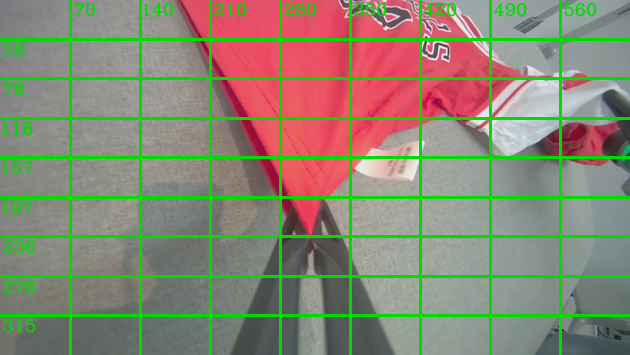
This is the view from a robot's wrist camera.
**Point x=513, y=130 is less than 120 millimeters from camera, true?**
No

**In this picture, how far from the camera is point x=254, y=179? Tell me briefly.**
160 millimeters, roughly.

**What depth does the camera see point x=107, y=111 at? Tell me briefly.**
It's roughly 133 millimeters from the lens.

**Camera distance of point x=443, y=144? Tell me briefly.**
The depth is 263 millimeters.

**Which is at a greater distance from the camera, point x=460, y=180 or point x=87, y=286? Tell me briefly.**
Point x=460, y=180, I'd say.

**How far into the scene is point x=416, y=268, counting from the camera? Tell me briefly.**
Its depth is about 208 millimeters.

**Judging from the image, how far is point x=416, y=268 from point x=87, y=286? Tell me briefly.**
They're about 220 millimeters apart.

